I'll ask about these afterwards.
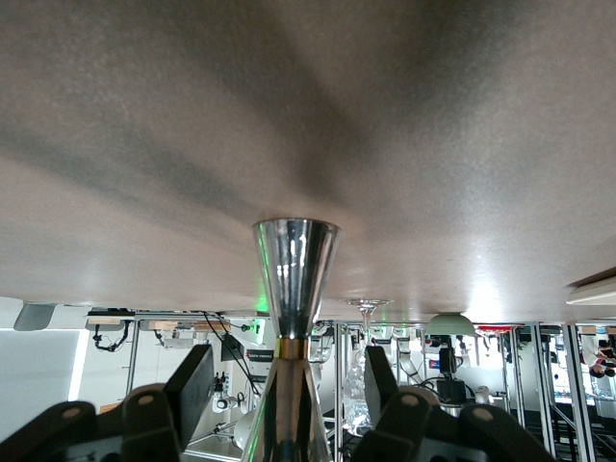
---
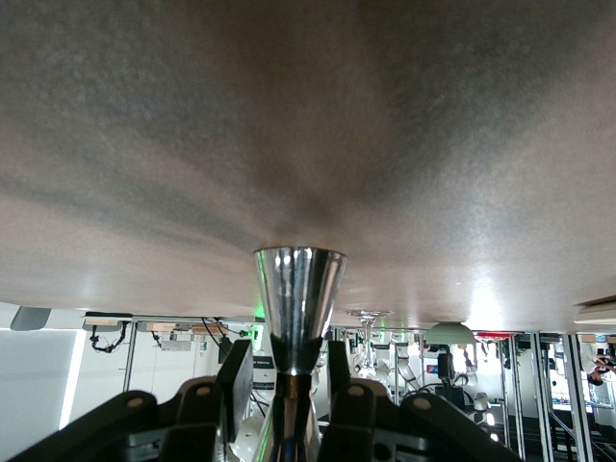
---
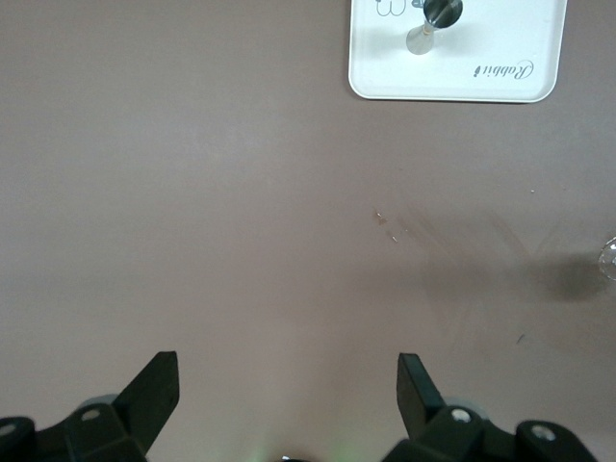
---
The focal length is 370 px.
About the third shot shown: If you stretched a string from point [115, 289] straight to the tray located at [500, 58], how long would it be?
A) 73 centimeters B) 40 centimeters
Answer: A)
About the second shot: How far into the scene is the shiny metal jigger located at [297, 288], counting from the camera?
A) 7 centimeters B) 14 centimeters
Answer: B)
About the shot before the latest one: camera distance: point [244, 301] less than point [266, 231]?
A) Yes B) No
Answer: B)
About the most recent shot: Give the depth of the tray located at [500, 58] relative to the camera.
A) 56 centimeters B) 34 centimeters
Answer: A)
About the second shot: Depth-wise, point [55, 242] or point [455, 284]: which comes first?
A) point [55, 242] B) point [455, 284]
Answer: A)
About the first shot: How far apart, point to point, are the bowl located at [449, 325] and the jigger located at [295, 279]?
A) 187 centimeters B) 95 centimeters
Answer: B)
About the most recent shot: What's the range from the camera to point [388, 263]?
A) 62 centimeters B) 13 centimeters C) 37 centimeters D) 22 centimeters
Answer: A)
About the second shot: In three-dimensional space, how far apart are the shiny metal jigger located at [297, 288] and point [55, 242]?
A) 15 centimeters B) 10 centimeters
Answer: B)
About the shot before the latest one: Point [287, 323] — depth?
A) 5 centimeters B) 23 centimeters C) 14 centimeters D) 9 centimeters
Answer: C)
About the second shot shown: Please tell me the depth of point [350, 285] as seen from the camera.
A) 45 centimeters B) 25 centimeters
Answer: B)
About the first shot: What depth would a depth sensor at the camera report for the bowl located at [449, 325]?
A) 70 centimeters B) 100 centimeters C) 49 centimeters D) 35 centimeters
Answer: B)
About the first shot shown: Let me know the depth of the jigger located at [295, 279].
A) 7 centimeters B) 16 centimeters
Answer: B)
